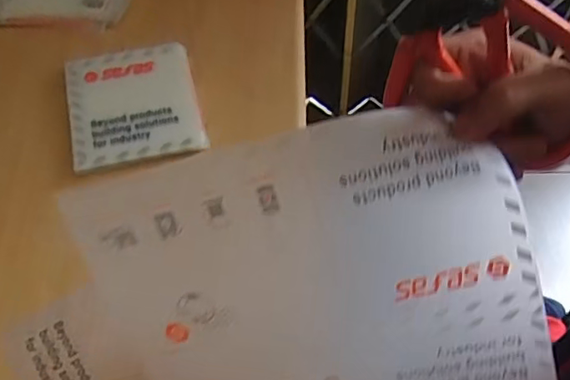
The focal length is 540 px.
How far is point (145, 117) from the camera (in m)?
0.43
